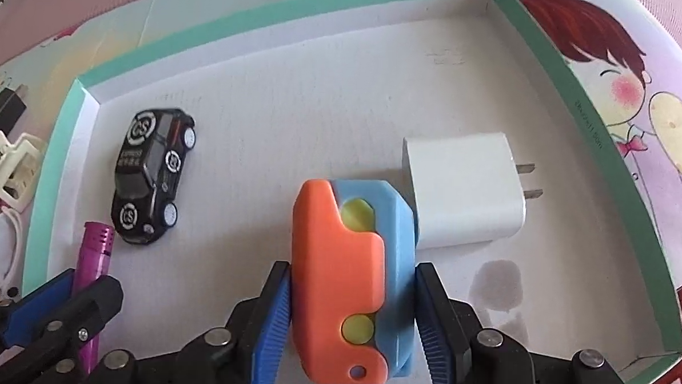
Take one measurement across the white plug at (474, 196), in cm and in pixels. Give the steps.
Real size ≈ 4.2 cm
Opposite edges: (467, 135), (480, 242)
Size in pixels = √((480 - 467)² + (242 - 135)²) = 108 px
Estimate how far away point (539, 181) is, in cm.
15.0
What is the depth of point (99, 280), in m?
0.121
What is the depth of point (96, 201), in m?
0.169
